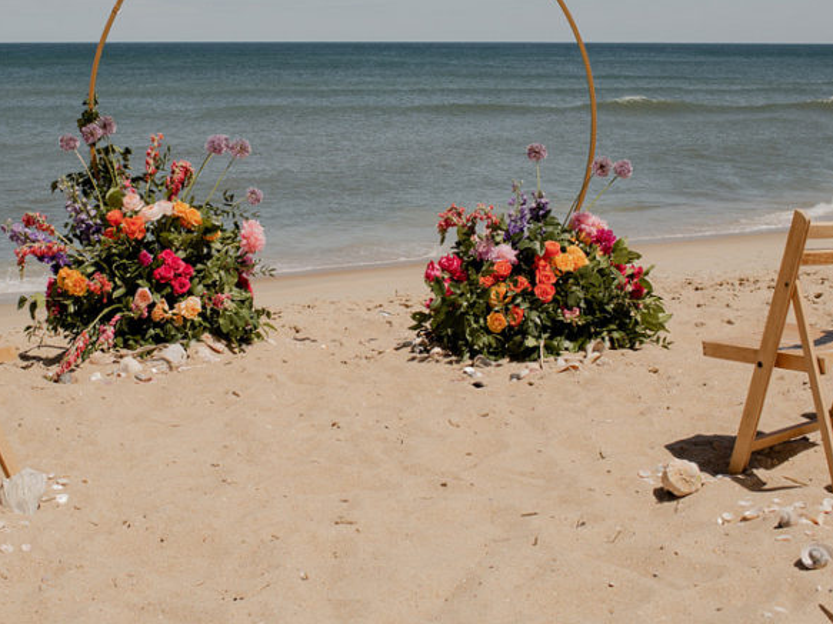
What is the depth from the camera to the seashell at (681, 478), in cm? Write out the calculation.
Edges: (659, 480), (703, 480)
True size across the line of sight ≈ 17.1 cm
Size in pixels = 703 - 659 = 44 px
Focal length ≈ 990 px
Depth = focal length * true size / size in pixels = 990 * 17.1 / 44 = 384.8 cm
